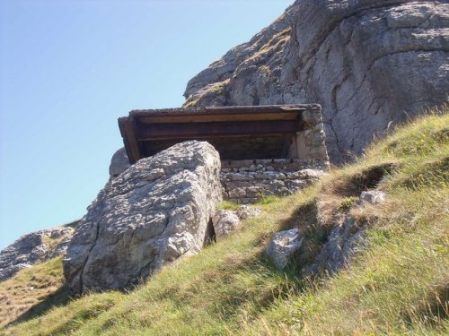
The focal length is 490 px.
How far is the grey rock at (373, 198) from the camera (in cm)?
498.8
